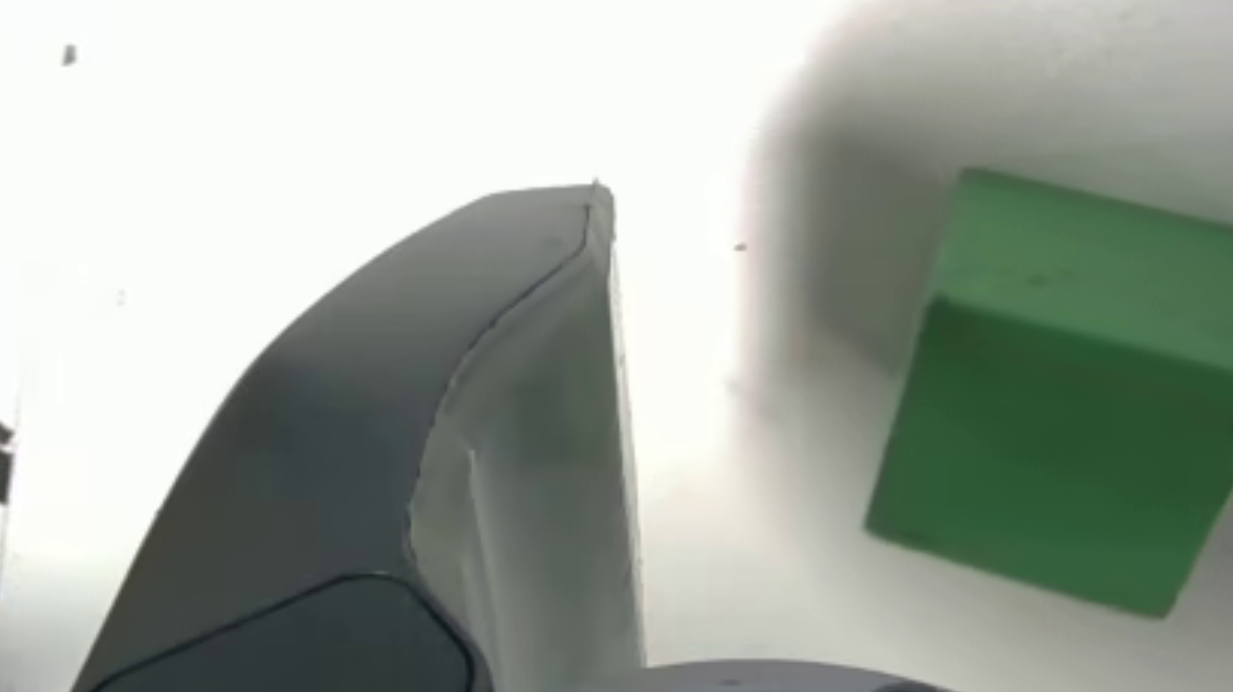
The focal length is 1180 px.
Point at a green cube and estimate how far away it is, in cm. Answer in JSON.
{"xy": [1089, 379], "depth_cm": 13.7}
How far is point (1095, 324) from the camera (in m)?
0.14
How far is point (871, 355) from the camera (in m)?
0.19
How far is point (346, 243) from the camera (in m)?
0.22
